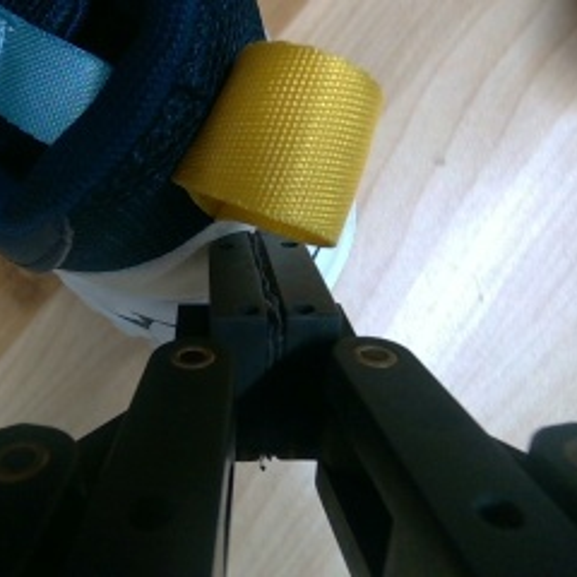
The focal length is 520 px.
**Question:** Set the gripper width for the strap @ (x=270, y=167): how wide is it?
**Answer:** Best guess: 1.3 inches.

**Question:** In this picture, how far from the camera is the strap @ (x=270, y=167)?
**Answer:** About 4.0 inches from the camera.

